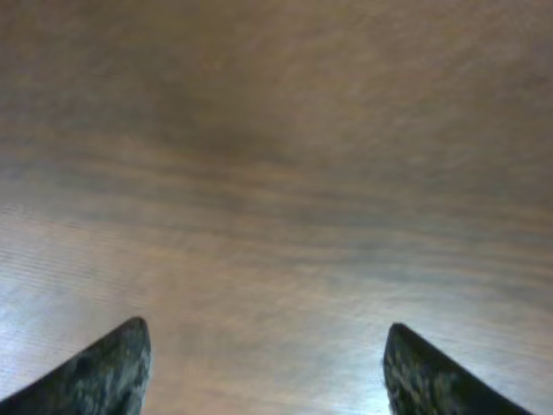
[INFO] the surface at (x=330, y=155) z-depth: 14.2 cm.
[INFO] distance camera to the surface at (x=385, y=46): 13.8 cm.
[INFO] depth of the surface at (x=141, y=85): 13.5 cm.
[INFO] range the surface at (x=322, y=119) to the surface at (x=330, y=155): 1.4 cm.
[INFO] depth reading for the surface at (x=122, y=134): 13.6 cm.
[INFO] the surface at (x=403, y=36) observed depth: 13.8 cm.
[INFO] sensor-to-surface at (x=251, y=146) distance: 14.0 cm.
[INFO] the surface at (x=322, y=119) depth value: 14.0 cm.
